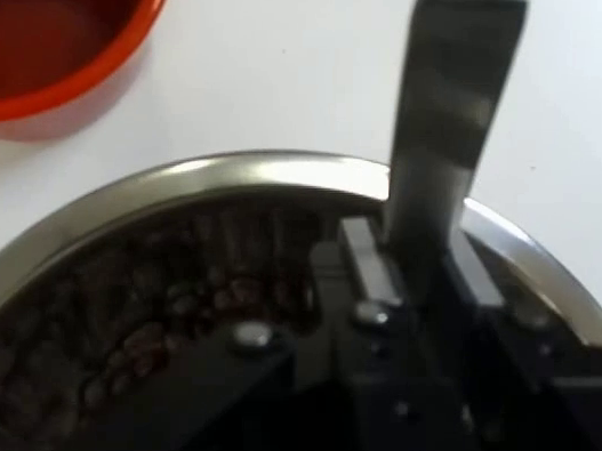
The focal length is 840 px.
Taking 20 cm as the threshold, is the spoon at (455, 98) beyond it from the camera? Answer: no
Which is closer to where the photo was taken from, point (553, 57) or point (225, 190)? Answer: point (225, 190)
how far the spoon at (455, 98) from point (553, 57) Answer: roughly 17.2 cm
I'm trying to tell which is farther from the camera, point (93, 40) or point (478, 31). Answer: point (93, 40)
Is point (71, 183) out past 16 cm from the camera? Answer: yes
I'm wondering how far point (93, 40) is from point (478, 31). Answer: roughly 16.9 cm
